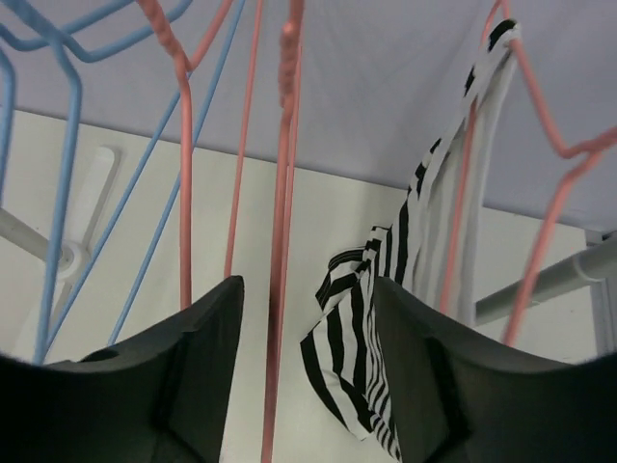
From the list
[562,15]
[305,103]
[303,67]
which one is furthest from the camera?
[305,103]

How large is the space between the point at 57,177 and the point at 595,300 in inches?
33.83

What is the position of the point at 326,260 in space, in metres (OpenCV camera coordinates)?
(0.021, 0.037, 0.561)

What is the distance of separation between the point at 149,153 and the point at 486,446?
0.623 meters

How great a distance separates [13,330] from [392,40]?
57.7 cm

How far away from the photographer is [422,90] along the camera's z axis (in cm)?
42.4

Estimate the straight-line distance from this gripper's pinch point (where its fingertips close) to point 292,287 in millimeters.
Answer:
397

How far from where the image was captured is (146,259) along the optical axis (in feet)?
1.739

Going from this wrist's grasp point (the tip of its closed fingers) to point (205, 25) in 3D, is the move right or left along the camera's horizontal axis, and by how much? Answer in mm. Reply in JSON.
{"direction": "left", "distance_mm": 110}

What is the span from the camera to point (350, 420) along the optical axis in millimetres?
479

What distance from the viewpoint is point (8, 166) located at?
1.862ft

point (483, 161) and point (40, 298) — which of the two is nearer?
point (483, 161)

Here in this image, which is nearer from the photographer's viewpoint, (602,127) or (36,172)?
(602,127)

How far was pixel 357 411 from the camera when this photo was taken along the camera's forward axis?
48.0 centimetres

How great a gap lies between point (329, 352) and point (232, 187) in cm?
28.8

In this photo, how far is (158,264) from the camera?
21.06 inches

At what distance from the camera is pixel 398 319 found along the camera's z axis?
0.354 ft

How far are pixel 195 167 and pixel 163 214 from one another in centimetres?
9.5

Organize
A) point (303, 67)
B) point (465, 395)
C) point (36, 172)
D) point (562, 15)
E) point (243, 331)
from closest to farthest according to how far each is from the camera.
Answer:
point (465, 395), point (562, 15), point (303, 67), point (243, 331), point (36, 172)

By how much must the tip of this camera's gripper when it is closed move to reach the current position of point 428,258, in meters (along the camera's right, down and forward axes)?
(0.094, -0.001, 0.149)

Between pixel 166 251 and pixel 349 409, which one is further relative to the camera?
pixel 166 251

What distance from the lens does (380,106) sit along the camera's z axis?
459 millimetres

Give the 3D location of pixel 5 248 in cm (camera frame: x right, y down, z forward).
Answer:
(-42.9, 1.8, 52.2)

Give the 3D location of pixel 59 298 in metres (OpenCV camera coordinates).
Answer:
(-0.332, 0.082, 0.490)

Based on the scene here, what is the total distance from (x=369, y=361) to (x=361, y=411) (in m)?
0.073

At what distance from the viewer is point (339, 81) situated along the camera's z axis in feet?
1.419

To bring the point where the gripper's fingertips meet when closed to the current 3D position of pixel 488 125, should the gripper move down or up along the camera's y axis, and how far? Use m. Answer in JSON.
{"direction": "up", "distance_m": 0.090}
